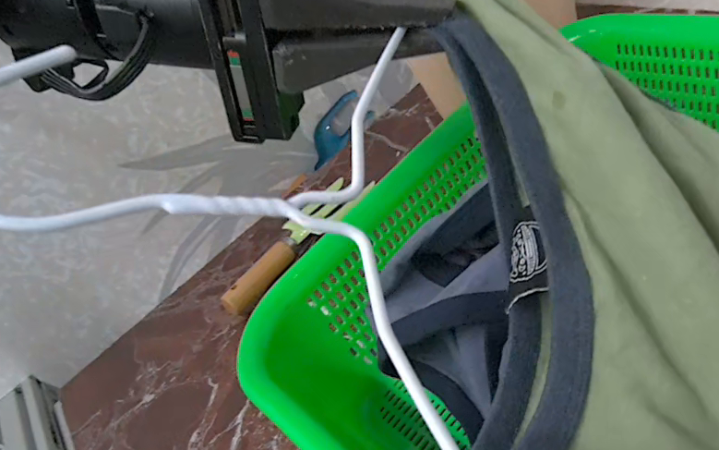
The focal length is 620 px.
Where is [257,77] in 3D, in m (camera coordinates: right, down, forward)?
(-0.040, -0.057, 0.297)

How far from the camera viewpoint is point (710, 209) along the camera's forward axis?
9.29 inches

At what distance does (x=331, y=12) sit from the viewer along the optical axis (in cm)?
28.0

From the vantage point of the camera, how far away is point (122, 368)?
673mm

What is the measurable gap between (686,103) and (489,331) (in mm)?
249

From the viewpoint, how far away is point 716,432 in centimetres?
16.5

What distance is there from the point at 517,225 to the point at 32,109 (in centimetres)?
60.1

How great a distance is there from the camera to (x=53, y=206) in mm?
736

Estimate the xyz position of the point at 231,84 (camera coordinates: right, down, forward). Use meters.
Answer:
(-0.052, -0.055, 0.304)

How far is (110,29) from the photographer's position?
1.014 feet

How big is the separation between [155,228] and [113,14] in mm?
504

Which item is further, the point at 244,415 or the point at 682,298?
the point at 244,415

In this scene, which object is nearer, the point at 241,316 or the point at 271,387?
the point at 271,387

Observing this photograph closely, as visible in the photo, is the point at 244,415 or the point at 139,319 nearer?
the point at 244,415

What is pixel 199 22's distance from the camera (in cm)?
29.6

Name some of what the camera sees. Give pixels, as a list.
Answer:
- white wire hanger (169, 202)

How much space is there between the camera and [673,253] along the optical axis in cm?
19.4

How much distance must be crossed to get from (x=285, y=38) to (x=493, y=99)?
0.094m
